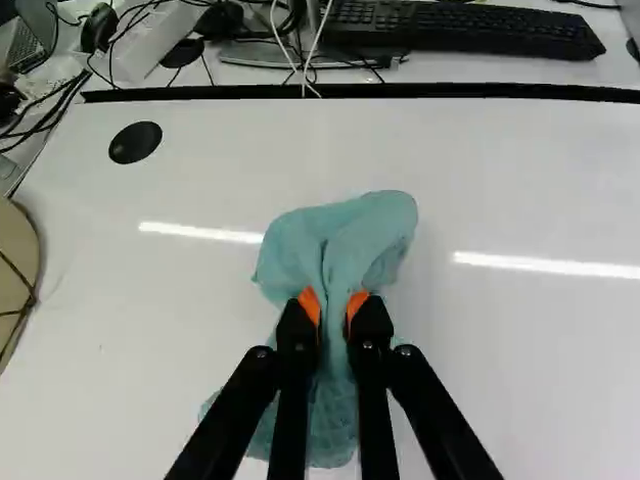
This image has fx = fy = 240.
(1) closer to camera: the shiny white worktop @ (527,392) or the flat black disc @ (136,141)?
Solution: The shiny white worktop
(2) Depth of the black keyboard @ (466,32) from the viewer (cm)?
Solution: 37.3 cm
(3) Straight-line distance, the black keyboard @ (466,32) to the point at (151,106) (cm)?
Solution: 53.4 cm
(4) Check whether the distance from the camera to the green towel @ (289,253) is below 10 cm.
Solution: No
(5) What's the z-distance of the point at (221,324) from the camera (cm)?
Solution: 27.1 cm
(6) Give me the depth of the point at (283,242). Report lengths in cm.
Solution: 16.0 cm
(7) Estimate how far from the lens the point at (151,106) is. Report lengths in cm.
Solution: 44.2 cm
(8) What depth would a depth sensor at the camera report for the point at (475,77) (cm)?
Solution: 37.5 cm
